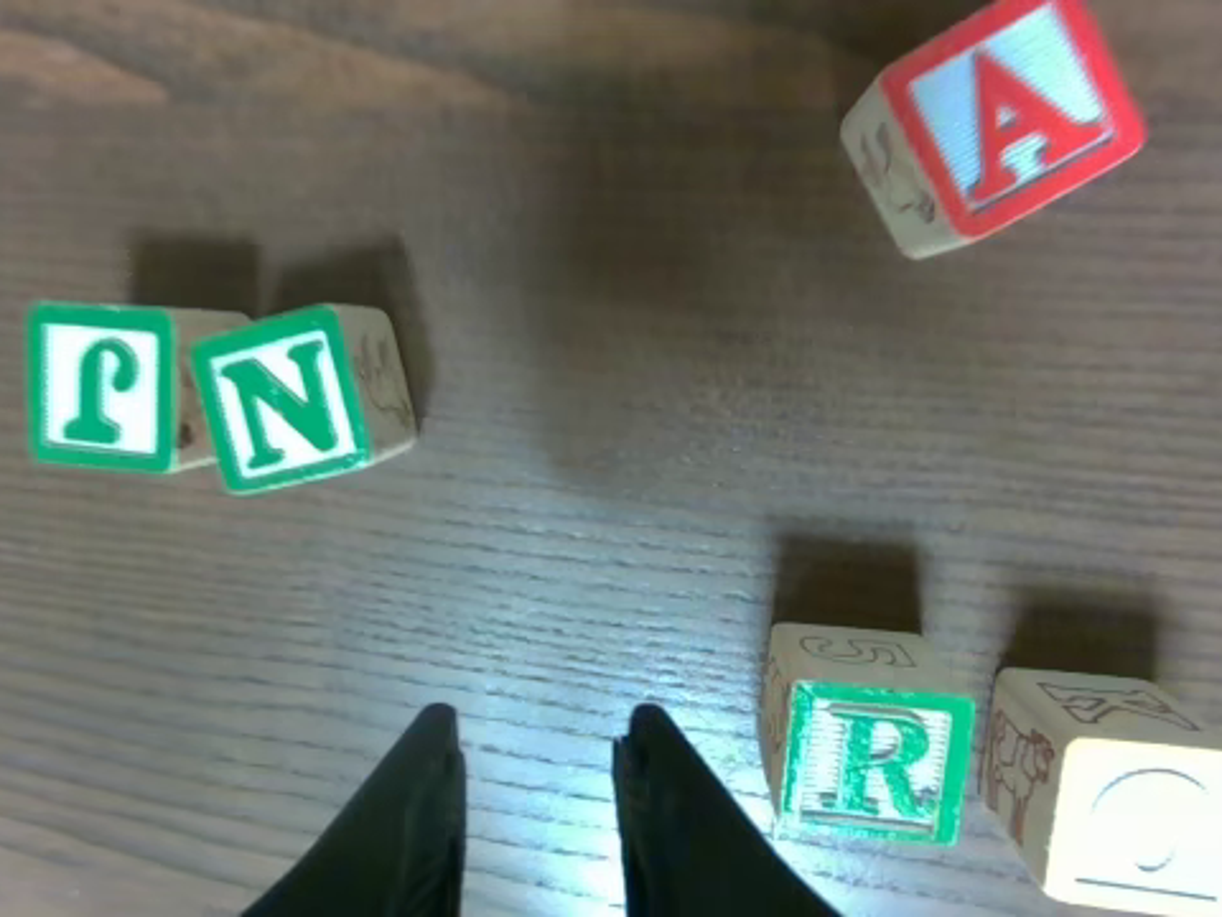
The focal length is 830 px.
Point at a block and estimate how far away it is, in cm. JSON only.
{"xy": [994, 118], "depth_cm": 12.4}
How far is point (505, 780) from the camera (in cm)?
18.4
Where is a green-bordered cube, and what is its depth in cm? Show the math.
Position in the image: (864, 704)
Opposite edges: (853, 835), (877, 633)
Span in pixels = √((877 - 853)² + (835 - 633)²) = 203 px
Actual span ≈ 3.7 cm
Depth = focal length · actual span / span in pixels = 830 · 3.7 / 203 = 15.1 cm
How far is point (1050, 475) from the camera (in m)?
0.158
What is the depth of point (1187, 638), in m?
0.159
